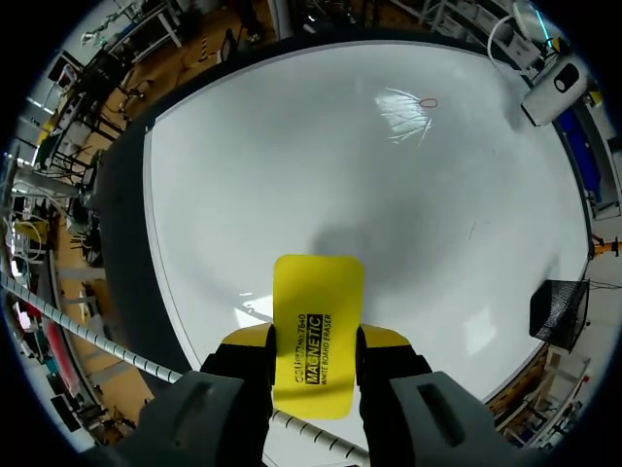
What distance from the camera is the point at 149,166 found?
0.653 ft

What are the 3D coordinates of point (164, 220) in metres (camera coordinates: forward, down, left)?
(0.190, -0.021, 0.175)

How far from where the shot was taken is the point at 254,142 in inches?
7.53

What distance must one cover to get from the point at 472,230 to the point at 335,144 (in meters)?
0.17

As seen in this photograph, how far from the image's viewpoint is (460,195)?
17.6 cm

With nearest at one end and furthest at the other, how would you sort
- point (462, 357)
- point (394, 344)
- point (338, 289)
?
point (394, 344), point (338, 289), point (462, 357)

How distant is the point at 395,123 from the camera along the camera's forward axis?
0.611 feet

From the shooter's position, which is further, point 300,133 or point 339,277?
point 300,133

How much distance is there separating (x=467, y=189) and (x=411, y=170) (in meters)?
0.07

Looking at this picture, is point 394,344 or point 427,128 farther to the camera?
point 427,128

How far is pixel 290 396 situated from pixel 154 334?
0.22 metres

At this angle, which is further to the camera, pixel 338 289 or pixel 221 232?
pixel 221 232

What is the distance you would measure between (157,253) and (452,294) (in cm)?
32.6

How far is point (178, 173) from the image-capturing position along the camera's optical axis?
0.636 feet

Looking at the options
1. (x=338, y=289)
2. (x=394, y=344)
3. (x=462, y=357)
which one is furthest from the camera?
(x=462, y=357)

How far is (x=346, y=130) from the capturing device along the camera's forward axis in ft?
0.62

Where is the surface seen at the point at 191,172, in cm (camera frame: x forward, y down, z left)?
(19.3, -7.4, 14.0)

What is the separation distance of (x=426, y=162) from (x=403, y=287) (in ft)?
0.42

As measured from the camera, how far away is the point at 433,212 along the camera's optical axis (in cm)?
17.6

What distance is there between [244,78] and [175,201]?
0.613 feet

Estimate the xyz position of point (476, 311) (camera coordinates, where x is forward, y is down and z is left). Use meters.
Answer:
(0.164, 0.082, -0.178)

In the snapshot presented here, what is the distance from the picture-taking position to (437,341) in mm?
165

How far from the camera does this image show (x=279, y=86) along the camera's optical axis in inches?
7.78
